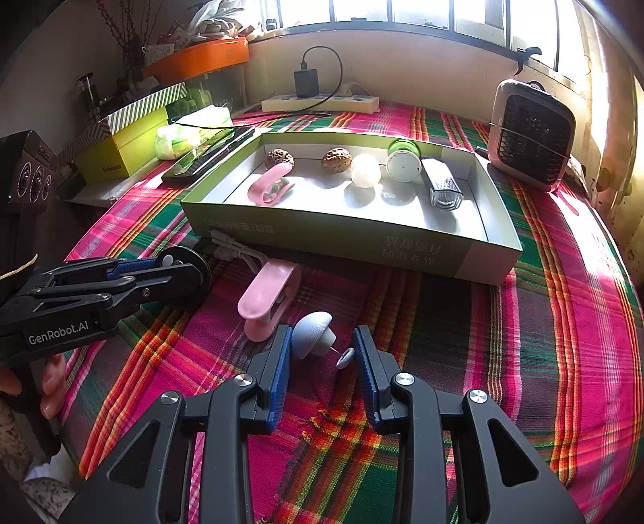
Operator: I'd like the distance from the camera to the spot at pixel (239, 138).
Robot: 32.0cm
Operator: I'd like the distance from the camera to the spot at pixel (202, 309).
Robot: 14.8cm
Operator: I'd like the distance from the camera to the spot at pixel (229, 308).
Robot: 14.7cm
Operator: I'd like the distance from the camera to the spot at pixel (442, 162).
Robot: 20.5cm
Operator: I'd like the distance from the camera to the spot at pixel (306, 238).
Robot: 15.7cm
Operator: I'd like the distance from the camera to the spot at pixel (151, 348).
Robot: 12.9cm
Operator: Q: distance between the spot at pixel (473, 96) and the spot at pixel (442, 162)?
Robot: 40.8cm
